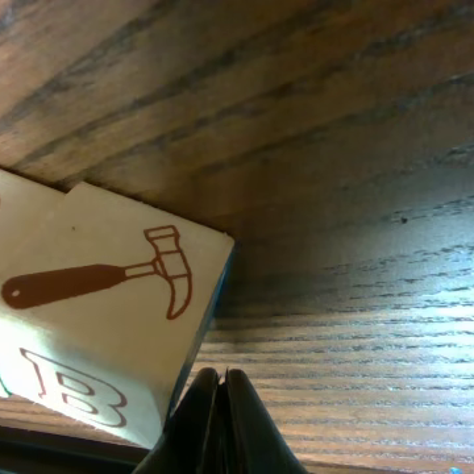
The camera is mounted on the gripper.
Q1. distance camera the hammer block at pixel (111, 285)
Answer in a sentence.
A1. The distance from the camera to the hammer block at pixel (111, 285) is 6.7 cm.

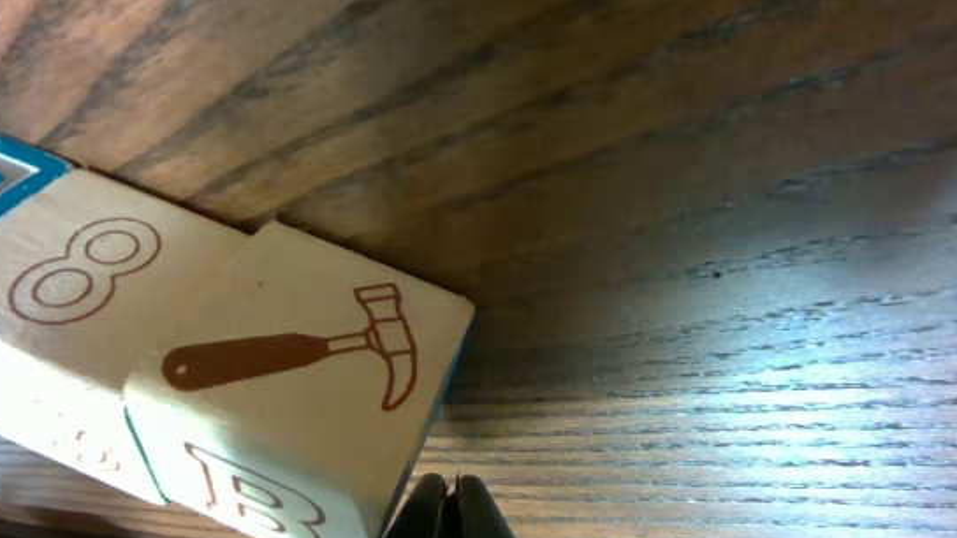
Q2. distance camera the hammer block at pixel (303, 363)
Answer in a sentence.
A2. The distance from the camera to the hammer block at pixel (303, 363) is 6.7 cm.

